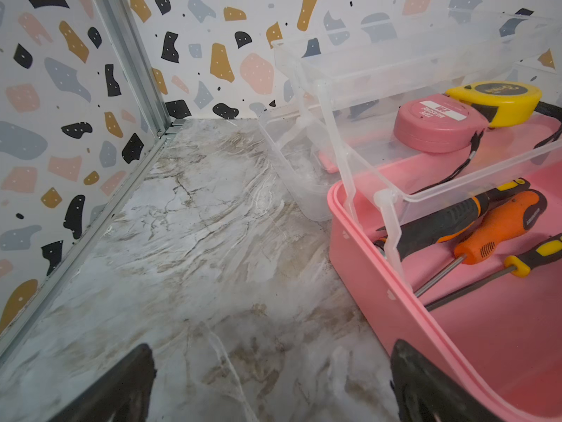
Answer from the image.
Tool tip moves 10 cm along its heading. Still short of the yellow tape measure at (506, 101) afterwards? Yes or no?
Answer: yes
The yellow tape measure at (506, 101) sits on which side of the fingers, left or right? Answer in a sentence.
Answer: For alignment with the yellow tape measure at (506, 101), the direction of travel is right.
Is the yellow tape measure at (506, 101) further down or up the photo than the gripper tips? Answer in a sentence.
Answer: The yellow tape measure at (506, 101) is further up in the photo.
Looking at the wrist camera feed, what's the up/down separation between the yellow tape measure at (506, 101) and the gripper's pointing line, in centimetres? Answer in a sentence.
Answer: On the wrist cam picture, the yellow tape measure at (506, 101) is away from where the fingers aim, vertically, by 8.2 cm up.
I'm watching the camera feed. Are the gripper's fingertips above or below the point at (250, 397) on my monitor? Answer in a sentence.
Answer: The gripper's fingertips appear above the point at (250, 397) in the 2D image.
